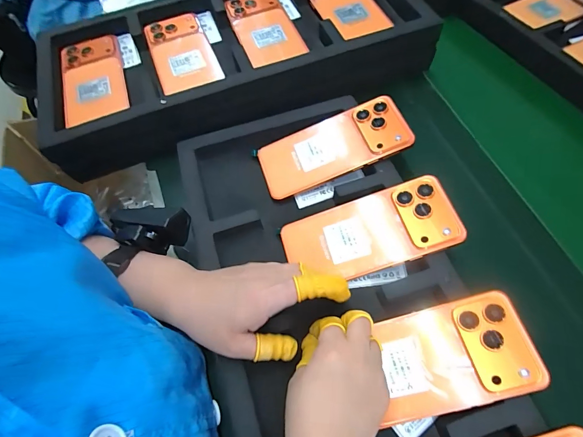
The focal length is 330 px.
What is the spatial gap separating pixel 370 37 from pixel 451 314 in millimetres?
330

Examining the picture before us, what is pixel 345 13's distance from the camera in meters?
0.46

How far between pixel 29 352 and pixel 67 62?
0.42m

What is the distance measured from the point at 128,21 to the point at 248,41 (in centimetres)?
16.7

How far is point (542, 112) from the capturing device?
1.623ft

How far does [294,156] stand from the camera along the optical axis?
1.263 ft

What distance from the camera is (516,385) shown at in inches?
9.24

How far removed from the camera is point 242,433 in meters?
0.25

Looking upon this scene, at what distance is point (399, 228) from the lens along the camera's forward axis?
31.2 centimetres

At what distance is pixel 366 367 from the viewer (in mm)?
226

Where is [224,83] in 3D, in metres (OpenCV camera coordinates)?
(-0.077, -0.156, 0.399)

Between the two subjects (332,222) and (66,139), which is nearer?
(332,222)

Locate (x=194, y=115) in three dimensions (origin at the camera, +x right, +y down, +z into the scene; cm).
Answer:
(-11.3, -11.9, 40.0)

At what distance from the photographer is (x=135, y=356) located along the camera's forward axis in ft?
0.68

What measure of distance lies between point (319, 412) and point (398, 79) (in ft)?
1.36

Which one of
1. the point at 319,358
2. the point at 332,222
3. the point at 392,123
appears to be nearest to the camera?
the point at 319,358

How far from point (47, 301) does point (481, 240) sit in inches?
15.02

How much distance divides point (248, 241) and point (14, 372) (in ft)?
0.72

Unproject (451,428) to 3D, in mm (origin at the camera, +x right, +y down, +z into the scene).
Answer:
(119, 155, 233)

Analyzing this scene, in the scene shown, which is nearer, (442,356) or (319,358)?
(319,358)

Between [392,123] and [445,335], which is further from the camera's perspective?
[392,123]

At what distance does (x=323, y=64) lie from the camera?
0.40 m

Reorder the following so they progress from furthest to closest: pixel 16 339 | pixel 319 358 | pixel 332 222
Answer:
1. pixel 332 222
2. pixel 319 358
3. pixel 16 339
